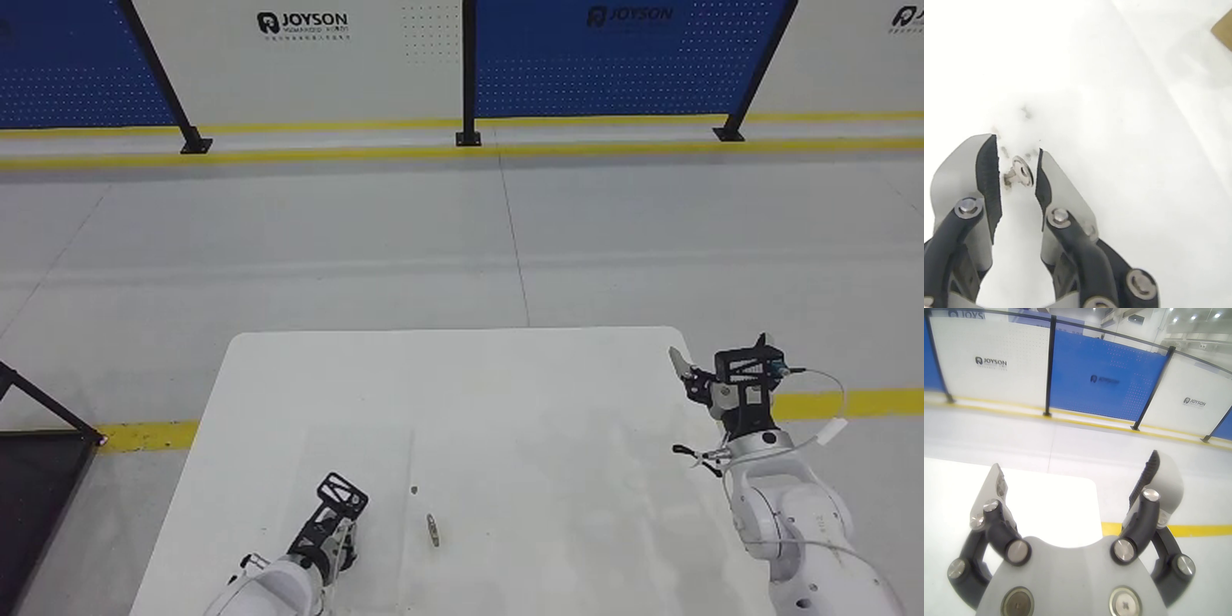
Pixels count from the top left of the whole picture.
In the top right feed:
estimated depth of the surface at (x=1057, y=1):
15.0 centimetres
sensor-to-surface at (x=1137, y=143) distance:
14.9 centimetres
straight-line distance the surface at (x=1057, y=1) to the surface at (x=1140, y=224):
14.6 centimetres
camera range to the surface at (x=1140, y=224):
14.9 centimetres
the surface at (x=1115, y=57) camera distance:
15.0 centimetres
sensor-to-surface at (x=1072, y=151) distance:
14.9 centimetres
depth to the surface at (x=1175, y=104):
15.0 centimetres
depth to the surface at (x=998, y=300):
14.9 centimetres
